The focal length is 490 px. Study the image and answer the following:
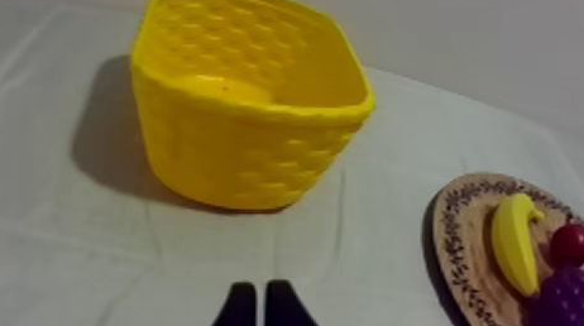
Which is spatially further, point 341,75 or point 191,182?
point 341,75

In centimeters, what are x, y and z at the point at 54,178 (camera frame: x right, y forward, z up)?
(-19.2, 36.4, -1.1)

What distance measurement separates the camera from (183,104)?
314 mm

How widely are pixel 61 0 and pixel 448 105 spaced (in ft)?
1.926

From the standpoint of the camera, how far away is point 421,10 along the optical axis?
0.669m

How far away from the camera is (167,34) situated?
18.54 inches

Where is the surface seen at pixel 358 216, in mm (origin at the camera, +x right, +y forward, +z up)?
(61, 447, -49)

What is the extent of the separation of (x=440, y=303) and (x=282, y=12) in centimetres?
33.3

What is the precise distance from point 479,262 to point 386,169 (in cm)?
14.3

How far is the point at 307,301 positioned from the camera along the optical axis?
1.155ft

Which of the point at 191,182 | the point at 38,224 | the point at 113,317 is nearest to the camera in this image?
the point at 113,317

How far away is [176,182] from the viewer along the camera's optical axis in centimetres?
37.6

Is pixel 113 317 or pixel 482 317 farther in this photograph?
pixel 482 317

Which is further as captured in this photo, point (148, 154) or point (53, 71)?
point (53, 71)

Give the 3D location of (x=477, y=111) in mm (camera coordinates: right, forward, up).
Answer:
(290, 726, 82)

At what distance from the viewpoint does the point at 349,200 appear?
0.462 meters

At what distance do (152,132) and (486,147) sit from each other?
1.562ft

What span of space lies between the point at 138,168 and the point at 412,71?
0.473 m

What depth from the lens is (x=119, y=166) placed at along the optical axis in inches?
15.73

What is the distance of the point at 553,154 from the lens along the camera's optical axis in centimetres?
71.5

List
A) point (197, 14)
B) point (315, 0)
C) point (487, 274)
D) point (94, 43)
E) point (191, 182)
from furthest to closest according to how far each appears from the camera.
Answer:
point (315, 0) > point (94, 43) > point (197, 14) > point (487, 274) > point (191, 182)

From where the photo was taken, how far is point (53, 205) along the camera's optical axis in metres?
0.343

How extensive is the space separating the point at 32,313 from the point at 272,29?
377mm
